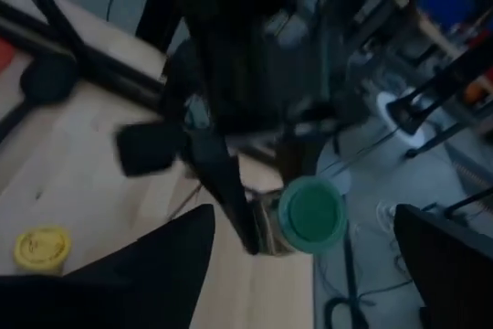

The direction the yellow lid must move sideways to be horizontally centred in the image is right.
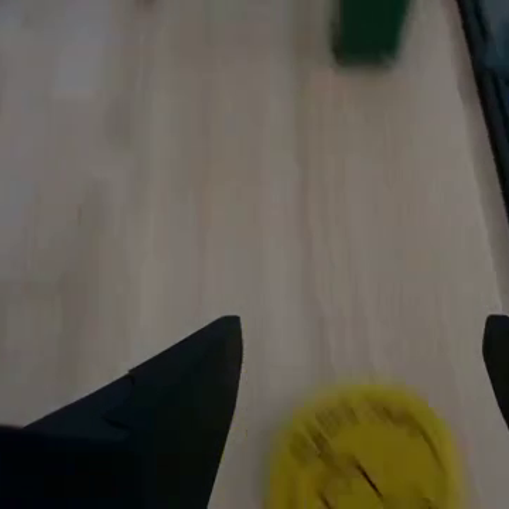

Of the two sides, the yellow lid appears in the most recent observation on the right.
